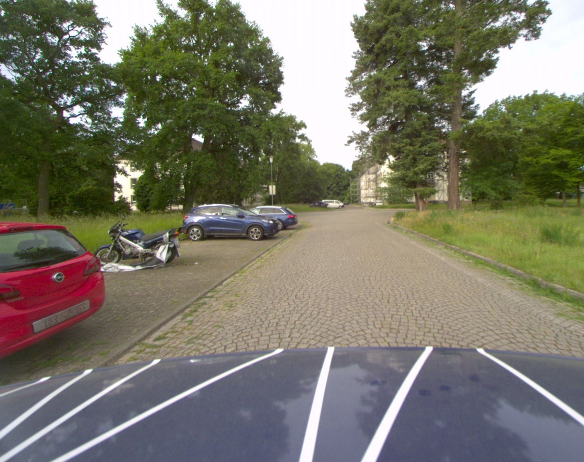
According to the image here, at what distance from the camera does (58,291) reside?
3.63 metres

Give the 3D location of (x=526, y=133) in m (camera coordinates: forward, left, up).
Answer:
(17.02, -15.86, 6.50)

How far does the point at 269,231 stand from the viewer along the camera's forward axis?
41.9 ft

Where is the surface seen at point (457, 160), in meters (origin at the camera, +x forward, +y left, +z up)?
(21.33, -13.37, 5.61)

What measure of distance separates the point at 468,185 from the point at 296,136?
50.3 meters

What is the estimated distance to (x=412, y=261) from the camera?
773 cm

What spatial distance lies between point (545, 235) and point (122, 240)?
11.3m

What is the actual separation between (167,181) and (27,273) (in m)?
31.3

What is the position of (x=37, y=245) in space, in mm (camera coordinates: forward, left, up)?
(3752, 2819, -139)

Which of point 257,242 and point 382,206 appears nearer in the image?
point 257,242

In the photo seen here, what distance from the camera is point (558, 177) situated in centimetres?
2436

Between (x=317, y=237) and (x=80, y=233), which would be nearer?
(x=80, y=233)

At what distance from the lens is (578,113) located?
1035 inches

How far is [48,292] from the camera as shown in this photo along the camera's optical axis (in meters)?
3.54

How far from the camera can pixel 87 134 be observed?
75.5 ft

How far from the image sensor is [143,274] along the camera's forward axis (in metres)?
7.84

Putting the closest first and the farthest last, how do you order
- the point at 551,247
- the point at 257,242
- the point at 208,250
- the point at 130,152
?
the point at 551,247 < the point at 208,250 < the point at 257,242 < the point at 130,152

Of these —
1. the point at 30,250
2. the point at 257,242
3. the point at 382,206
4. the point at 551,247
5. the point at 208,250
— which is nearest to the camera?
the point at 30,250

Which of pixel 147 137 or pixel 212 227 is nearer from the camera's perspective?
pixel 212 227

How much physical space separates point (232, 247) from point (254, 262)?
345 centimetres

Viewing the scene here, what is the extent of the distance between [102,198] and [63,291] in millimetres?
33158

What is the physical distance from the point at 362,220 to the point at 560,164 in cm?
2400

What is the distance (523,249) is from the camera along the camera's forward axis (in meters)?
7.09
